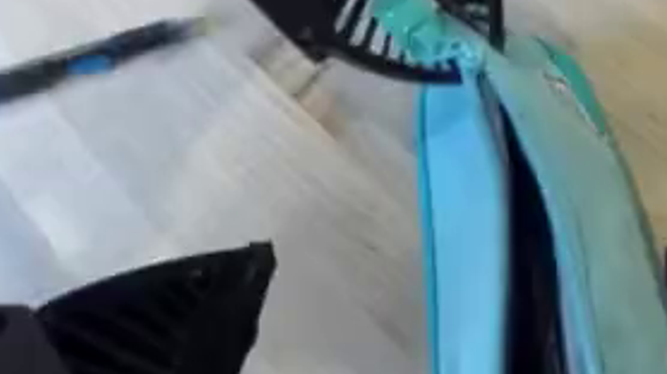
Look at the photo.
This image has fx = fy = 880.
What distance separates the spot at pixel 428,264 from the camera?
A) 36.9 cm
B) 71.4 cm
A
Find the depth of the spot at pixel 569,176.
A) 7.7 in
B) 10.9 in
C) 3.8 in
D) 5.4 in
B
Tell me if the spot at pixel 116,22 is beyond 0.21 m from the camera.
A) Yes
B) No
A
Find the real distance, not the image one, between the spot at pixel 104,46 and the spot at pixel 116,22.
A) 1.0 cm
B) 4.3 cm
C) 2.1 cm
C
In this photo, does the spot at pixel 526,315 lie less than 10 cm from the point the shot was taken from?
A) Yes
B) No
B
